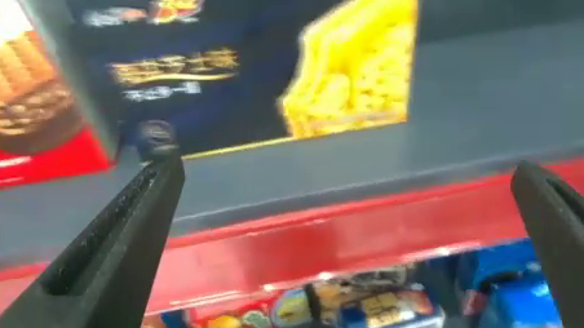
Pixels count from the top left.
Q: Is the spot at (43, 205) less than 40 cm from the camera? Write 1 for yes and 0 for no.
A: 1
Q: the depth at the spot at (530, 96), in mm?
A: 251
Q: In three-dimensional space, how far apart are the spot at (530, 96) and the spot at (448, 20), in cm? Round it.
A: 11
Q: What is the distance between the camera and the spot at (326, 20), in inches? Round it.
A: 8
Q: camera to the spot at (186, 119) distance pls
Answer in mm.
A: 233
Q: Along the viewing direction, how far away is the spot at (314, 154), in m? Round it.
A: 0.24
